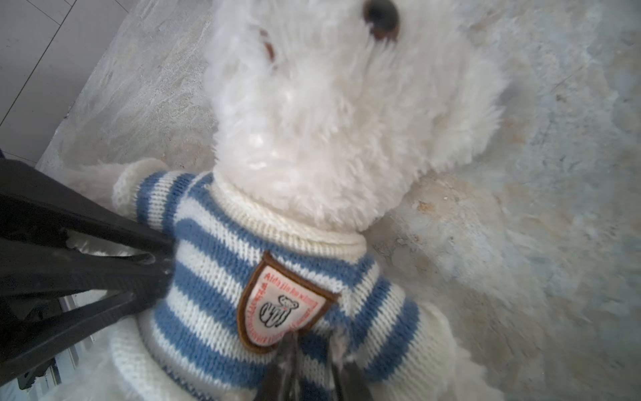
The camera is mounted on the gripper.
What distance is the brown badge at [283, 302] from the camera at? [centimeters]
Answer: 8.4cm
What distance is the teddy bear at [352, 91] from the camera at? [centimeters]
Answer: 7.7cm
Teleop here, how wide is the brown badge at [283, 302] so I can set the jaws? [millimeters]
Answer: 28mm
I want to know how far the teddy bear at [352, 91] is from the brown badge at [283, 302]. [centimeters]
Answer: 7.5cm
